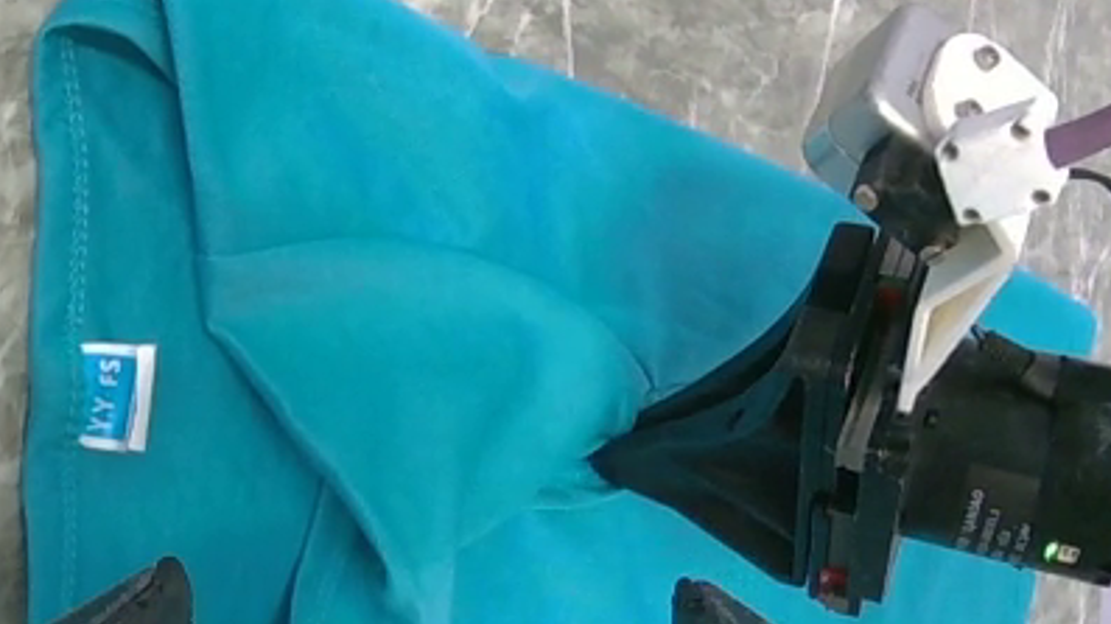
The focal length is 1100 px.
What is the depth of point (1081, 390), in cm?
27.0
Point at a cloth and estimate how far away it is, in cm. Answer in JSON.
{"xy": [409, 264], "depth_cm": 30.4}
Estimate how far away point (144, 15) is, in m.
0.255
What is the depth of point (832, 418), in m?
0.270
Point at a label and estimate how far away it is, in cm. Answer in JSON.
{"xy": [118, 370], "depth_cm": 26.4}
